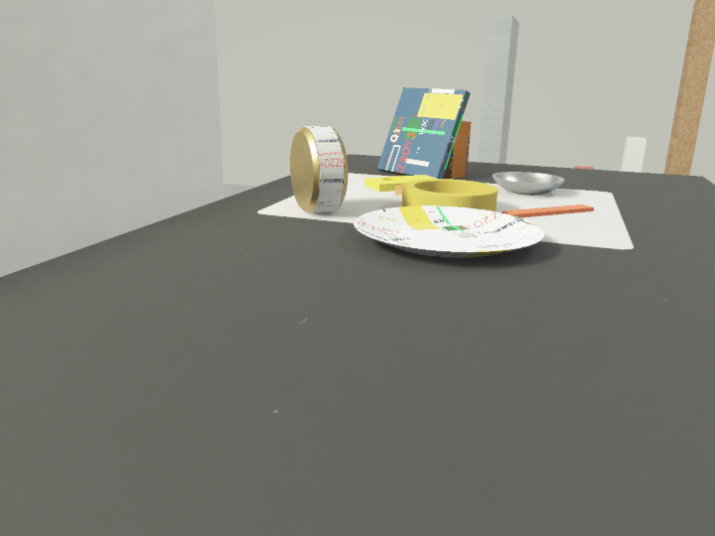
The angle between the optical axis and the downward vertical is 72°.
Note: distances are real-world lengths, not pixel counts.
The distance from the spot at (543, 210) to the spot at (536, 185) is 8.9 cm.
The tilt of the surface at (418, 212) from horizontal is 26°.
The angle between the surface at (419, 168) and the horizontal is 67°.
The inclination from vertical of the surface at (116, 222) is 0°.
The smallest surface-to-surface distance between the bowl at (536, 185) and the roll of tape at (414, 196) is 6.4 cm.
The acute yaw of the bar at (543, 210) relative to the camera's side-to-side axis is 24°.
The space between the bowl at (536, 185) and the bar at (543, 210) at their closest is 5.5 cm.
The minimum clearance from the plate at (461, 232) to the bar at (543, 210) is 4.2 cm.
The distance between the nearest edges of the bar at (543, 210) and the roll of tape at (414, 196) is 0.7 cm.
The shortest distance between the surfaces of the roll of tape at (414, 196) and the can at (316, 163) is 6.9 cm.
